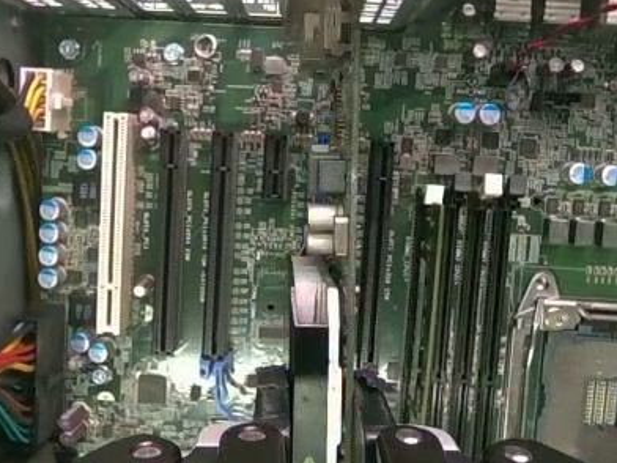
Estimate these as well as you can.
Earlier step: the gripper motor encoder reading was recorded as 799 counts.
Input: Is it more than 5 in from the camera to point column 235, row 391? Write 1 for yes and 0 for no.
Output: 1
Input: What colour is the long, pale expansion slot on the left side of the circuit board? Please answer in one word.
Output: White
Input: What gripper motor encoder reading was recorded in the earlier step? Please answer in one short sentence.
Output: The recorded gripper motor encoder reading was 799 counts.
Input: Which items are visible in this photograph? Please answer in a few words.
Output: Circuit board, expansion slots, memory slots, capacitors, cables, gripper
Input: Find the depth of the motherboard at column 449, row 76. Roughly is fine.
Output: About 9 in.
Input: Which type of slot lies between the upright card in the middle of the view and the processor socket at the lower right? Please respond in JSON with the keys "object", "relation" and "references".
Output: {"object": "memory slots", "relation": "between", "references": ["upright card", "processor socket"]}
